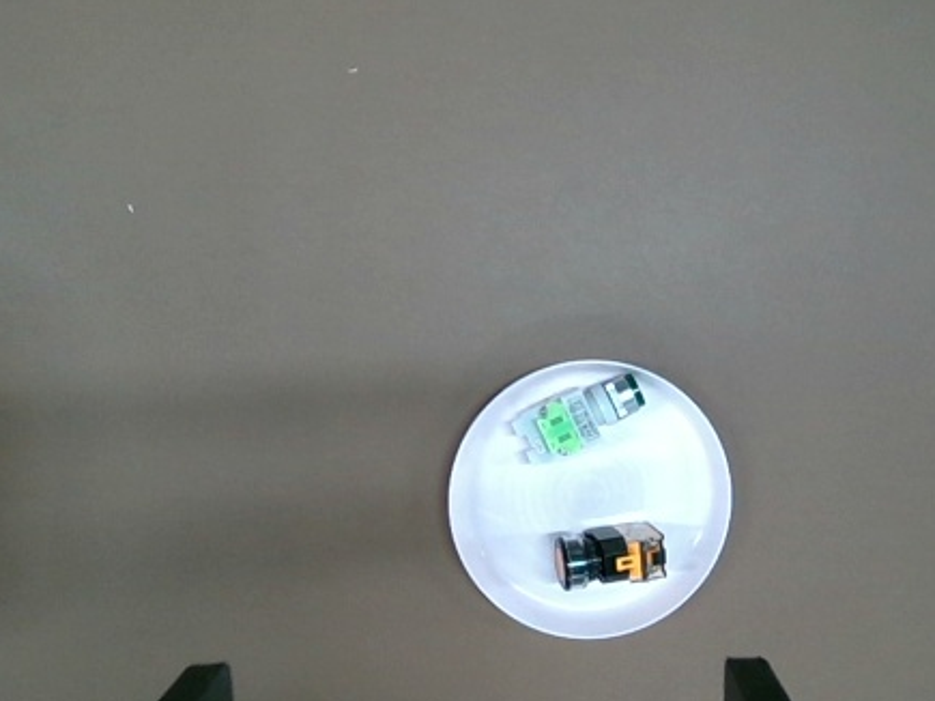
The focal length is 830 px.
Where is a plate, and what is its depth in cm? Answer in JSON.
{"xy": [660, 467], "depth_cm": 55.5}
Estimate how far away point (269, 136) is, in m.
0.529
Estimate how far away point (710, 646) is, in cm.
57.1
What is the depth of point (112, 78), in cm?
52.2
